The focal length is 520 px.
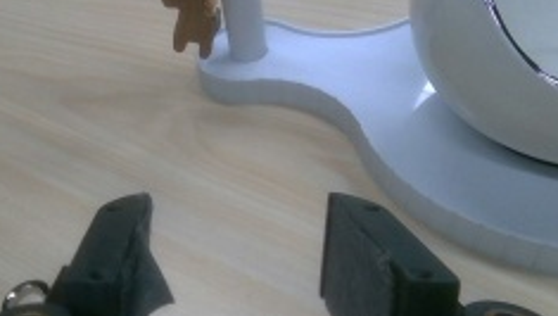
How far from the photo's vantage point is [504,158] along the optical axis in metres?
0.222

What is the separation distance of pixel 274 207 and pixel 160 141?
74 millimetres

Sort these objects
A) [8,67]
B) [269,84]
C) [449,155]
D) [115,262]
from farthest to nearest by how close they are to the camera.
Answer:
[8,67] → [269,84] → [449,155] → [115,262]

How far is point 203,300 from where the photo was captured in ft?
0.652

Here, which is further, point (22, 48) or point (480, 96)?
point (22, 48)

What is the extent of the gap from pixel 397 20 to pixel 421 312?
0.882ft

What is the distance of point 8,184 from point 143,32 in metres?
0.139

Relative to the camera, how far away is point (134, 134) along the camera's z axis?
26.8 cm

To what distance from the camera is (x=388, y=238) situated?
8.6 centimetres

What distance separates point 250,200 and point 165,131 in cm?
6.7

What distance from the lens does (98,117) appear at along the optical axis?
0.920 ft

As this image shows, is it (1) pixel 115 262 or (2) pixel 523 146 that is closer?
(1) pixel 115 262

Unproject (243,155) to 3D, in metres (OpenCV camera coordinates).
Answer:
(-0.018, -0.001, 0.253)

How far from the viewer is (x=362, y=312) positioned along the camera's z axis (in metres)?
0.087

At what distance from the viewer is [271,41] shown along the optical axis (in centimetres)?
29.2

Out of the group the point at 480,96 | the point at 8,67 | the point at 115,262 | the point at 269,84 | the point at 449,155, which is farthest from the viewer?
the point at 8,67

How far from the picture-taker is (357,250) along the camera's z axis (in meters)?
0.090

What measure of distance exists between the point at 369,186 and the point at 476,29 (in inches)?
3.23

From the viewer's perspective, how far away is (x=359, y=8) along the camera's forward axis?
33.3 cm

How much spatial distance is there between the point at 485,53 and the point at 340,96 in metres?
0.087

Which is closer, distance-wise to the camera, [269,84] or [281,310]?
[281,310]

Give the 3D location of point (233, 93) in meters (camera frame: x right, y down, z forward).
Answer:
(-0.025, -0.033, 0.275)

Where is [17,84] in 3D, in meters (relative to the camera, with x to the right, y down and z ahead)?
(-0.164, -0.047, 0.308)
